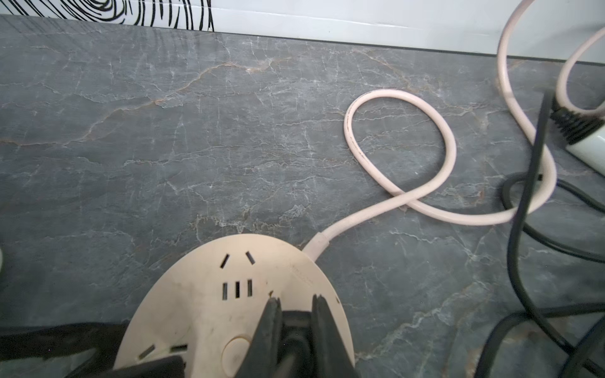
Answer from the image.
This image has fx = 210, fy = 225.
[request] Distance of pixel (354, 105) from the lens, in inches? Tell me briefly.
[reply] The camera is separated from pixel (354, 105) by 8.0 in.
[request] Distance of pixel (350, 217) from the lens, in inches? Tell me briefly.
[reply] The camera is separated from pixel (350, 217) by 6.0 in.
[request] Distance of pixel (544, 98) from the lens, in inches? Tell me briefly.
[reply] The camera is separated from pixel (544, 98) by 8.8 in.
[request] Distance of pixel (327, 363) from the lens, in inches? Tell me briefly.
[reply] The camera is separated from pixel (327, 363) by 2.4 in.
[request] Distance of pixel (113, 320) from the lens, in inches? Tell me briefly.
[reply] The camera is separated from pixel (113, 320) by 4.9 in.
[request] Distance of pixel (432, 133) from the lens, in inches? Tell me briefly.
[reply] The camera is separated from pixel (432, 133) by 7.9 in.
